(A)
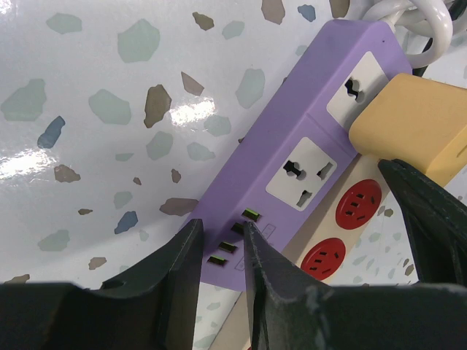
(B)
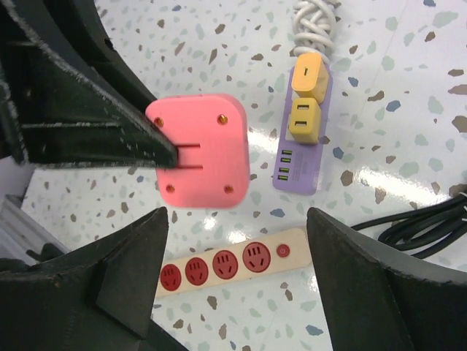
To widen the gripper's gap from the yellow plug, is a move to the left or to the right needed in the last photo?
Left
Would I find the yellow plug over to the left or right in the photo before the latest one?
Right
